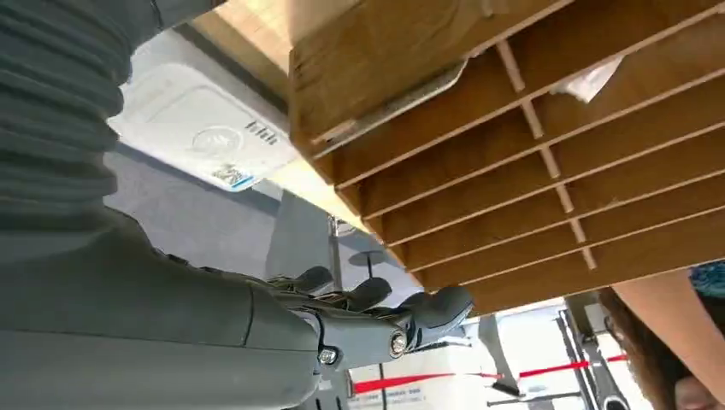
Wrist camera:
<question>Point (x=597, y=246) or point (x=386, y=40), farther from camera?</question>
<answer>Point (x=597, y=246), it's more distant.</answer>
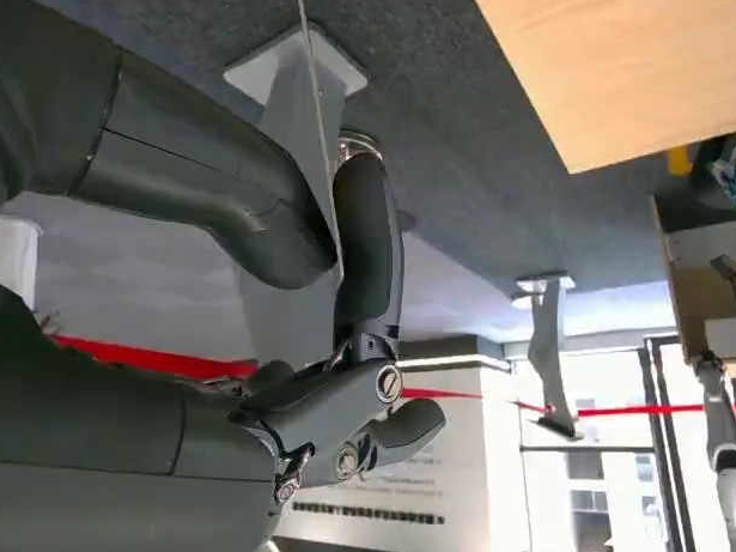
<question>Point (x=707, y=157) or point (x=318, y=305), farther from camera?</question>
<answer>Point (x=318, y=305), it's more distant.</answer>
